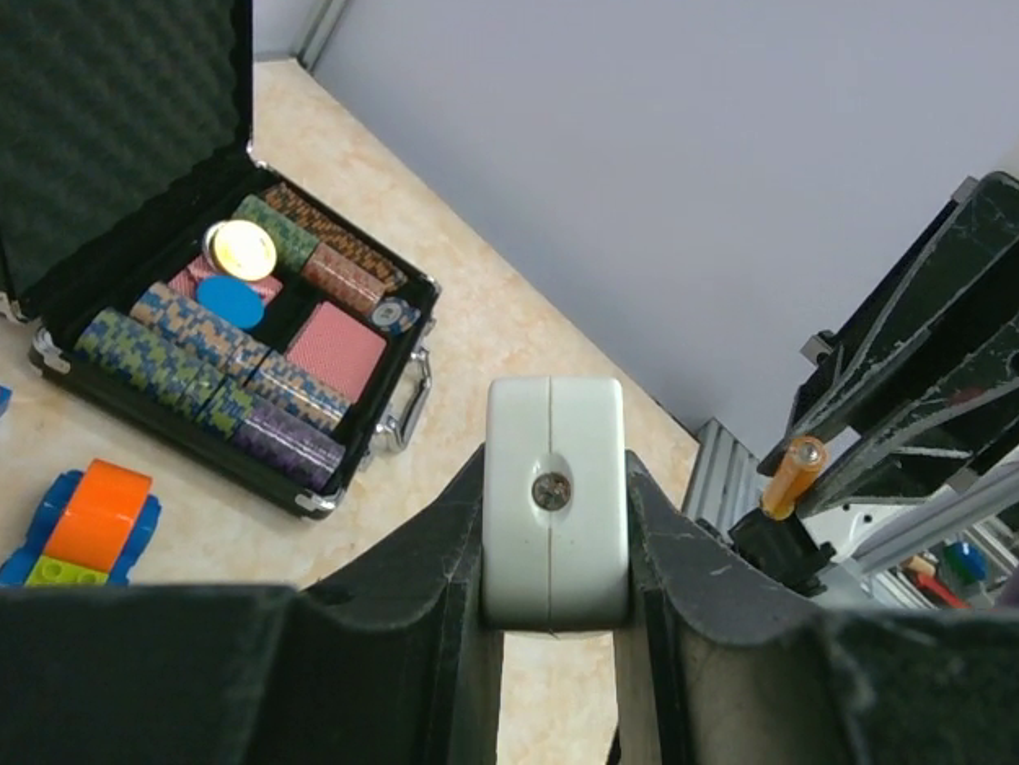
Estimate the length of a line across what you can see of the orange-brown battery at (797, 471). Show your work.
Actual size ≈ 2.7 cm
Edge pixels: (772, 518), (815, 439)
Size in pixels = √((815 − 772)² + (518 − 439)²) = 90 px
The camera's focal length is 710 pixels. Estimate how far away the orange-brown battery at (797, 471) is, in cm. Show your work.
Depth = focal length × actual size / size in pixels = 710 × 2.7 / 90 = 21.3 cm
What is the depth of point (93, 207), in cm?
45.9
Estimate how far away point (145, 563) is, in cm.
40.9
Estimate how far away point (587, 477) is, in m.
0.096
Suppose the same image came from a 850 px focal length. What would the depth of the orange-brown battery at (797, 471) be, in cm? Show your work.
Depth = focal length × actual size / size in pixels = 850 × 2.7 / 90 = 25.5 cm
